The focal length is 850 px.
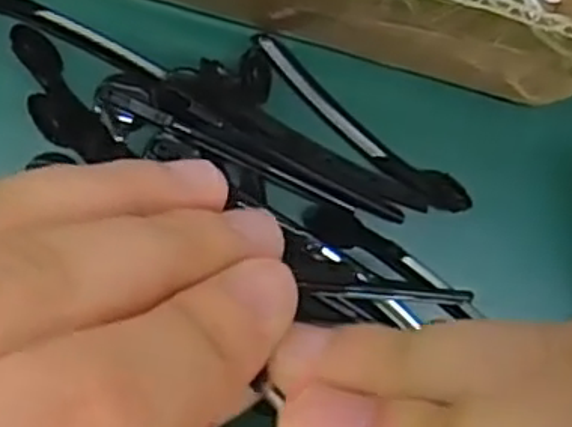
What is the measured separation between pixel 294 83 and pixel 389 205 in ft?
0.141

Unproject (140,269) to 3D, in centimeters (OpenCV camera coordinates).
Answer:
(-2.0, 0.8, 11.4)

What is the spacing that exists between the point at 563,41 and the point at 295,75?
0.247 ft

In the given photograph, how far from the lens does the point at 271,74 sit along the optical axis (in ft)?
0.777

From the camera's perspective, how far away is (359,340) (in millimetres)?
122

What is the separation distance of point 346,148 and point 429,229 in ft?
0.110

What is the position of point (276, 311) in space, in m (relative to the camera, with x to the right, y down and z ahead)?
(-0.001, 0.014, 0.120)

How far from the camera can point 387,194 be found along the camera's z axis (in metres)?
0.239

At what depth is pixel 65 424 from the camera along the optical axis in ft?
0.292

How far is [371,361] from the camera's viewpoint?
11.9 centimetres

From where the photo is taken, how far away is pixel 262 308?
11.8cm

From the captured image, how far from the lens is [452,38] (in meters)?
0.205

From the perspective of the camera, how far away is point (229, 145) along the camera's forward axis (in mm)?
230

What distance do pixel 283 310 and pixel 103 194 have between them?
33 mm

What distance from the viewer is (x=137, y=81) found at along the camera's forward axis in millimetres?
229

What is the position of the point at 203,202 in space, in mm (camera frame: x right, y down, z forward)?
(-13, -2, 137)
